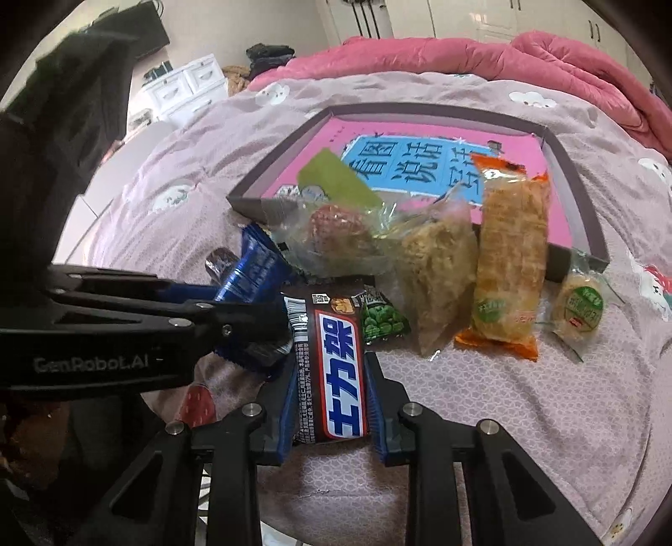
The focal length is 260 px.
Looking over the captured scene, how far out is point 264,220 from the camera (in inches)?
8.20

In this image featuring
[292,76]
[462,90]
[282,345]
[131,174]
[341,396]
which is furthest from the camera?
[131,174]

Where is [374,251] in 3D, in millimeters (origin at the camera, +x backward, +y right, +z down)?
(-119, 19, -20)

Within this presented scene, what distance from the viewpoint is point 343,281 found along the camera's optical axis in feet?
0.45

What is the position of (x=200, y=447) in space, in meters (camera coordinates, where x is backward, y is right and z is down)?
(-0.061, -0.040, 0.047)

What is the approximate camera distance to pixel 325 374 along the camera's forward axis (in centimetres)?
10.1

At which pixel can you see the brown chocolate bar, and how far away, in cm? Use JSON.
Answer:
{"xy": [332, 370], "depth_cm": 10.2}

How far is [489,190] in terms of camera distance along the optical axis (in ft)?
0.33

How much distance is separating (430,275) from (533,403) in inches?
3.38

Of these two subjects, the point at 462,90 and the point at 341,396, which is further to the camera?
the point at 462,90

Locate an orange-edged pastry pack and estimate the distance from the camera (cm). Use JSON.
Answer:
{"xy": [510, 256], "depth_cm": 10.0}

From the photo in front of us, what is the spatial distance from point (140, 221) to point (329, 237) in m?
0.35

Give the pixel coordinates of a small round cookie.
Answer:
(582,305)

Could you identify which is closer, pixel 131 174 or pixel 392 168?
pixel 392 168

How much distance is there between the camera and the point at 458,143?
22.6 centimetres

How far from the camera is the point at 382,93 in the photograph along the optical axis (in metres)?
0.34

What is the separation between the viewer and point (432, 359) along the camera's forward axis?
0.411 ft

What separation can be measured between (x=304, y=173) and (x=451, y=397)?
0.14m

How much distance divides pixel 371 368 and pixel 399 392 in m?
0.02

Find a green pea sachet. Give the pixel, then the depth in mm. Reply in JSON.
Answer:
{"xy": [384, 321], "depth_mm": 131}

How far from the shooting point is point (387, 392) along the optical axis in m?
0.09
